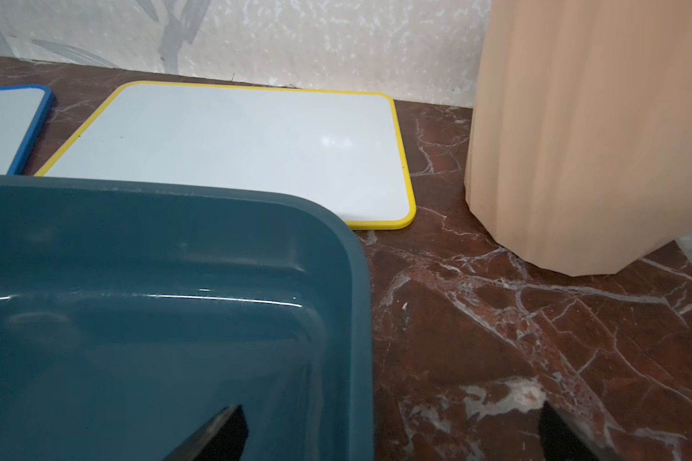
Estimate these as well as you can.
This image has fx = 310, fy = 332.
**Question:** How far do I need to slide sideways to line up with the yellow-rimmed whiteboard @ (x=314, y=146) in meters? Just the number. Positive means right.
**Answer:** -0.078

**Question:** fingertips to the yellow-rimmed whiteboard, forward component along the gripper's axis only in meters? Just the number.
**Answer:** 0.251

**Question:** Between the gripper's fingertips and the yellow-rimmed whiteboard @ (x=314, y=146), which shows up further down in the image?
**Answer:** the gripper's fingertips

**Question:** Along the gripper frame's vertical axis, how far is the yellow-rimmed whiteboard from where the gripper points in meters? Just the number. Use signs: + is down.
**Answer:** -0.035

